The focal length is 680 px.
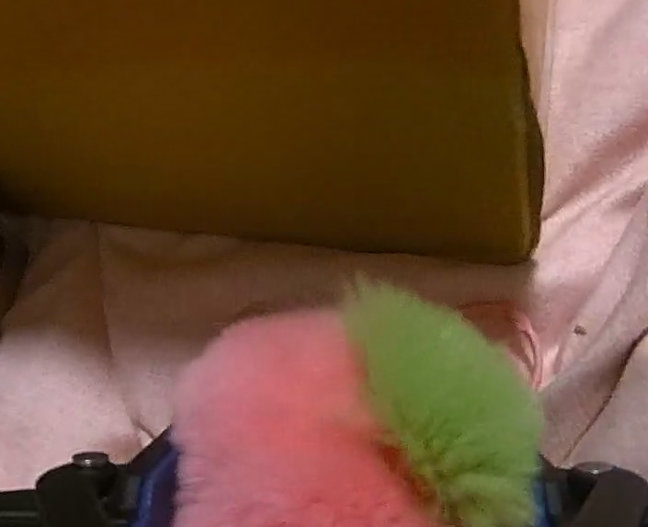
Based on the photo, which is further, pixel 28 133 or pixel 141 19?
pixel 28 133

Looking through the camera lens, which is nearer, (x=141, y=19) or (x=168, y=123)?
(x=141, y=19)

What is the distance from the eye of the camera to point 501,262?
0.167 metres

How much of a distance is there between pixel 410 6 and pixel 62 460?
0.486 feet

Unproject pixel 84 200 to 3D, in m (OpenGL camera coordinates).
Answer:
(-0.073, 0.019, -0.200)

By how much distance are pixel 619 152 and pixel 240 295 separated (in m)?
0.109

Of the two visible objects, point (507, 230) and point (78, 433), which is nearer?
point (507, 230)

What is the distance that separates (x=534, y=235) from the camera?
15.6 cm

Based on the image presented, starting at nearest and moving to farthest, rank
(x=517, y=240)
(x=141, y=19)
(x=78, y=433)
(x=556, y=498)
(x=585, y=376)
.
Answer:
(x=556, y=498)
(x=141, y=19)
(x=585, y=376)
(x=517, y=240)
(x=78, y=433)

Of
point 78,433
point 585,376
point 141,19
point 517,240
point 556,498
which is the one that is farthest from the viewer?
point 78,433

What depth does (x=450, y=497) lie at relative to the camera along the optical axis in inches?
3.78

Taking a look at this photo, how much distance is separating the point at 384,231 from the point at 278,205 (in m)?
0.027

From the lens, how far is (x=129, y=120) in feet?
0.483

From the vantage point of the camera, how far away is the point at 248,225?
18.5 centimetres

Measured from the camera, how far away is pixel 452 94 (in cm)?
11.3

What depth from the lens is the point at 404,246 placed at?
0.571 ft

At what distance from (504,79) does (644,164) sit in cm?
8.3

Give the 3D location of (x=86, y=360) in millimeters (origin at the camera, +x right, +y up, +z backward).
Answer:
(-69, -28, -191)

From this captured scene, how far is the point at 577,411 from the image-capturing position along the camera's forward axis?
0.134m

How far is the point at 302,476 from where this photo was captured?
104 mm

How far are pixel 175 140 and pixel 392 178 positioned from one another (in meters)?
0.049

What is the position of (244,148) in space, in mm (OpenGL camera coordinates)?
(-17, 25, -147)

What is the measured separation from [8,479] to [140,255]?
7.8 cm
